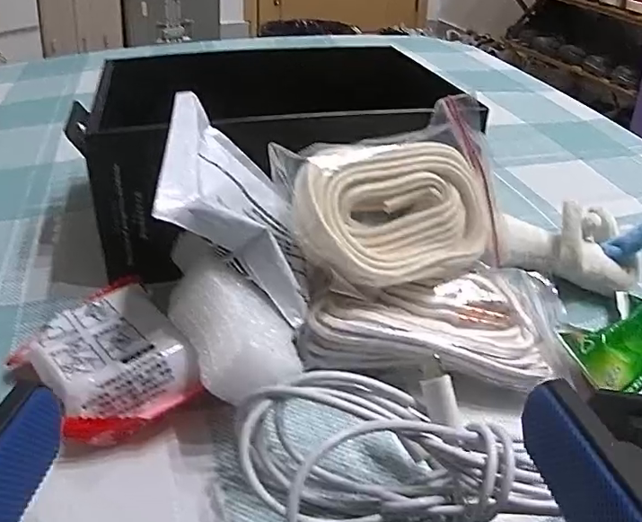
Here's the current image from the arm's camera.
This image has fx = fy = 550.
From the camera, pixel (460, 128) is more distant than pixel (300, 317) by 0.041m.
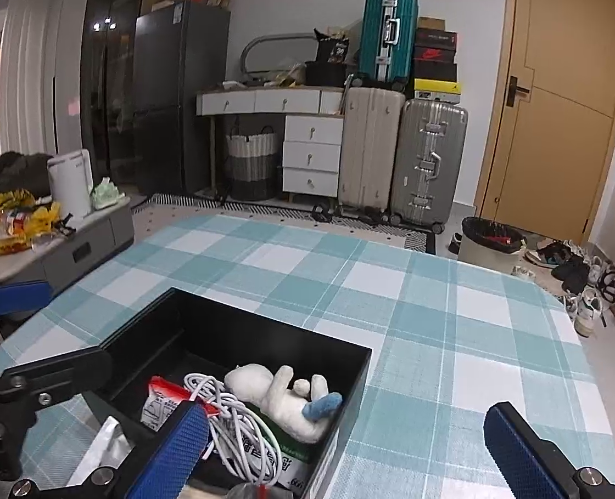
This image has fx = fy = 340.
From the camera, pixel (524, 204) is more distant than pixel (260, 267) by 1.510m.
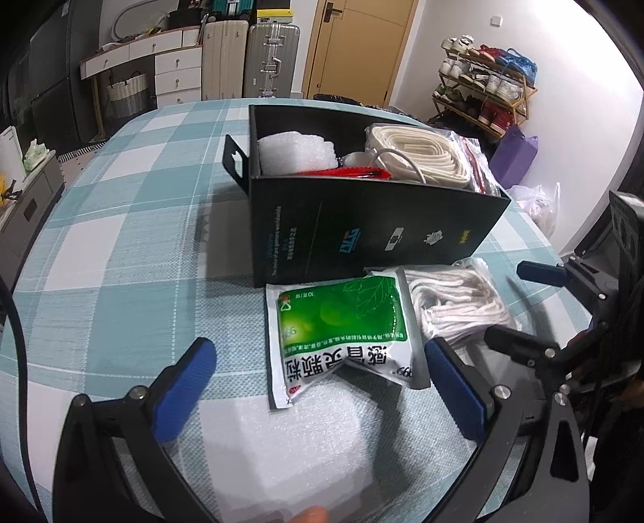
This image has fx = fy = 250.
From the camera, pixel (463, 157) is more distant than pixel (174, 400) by 0.095m.
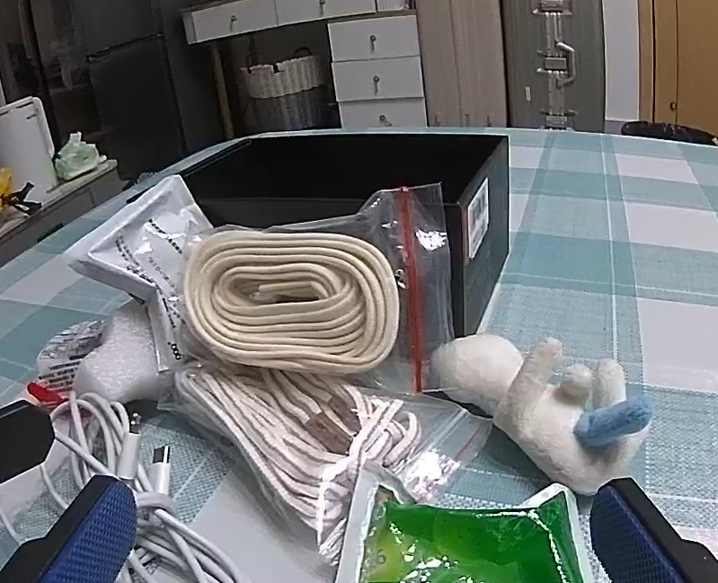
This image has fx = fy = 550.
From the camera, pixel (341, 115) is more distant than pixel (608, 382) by 1.927m.
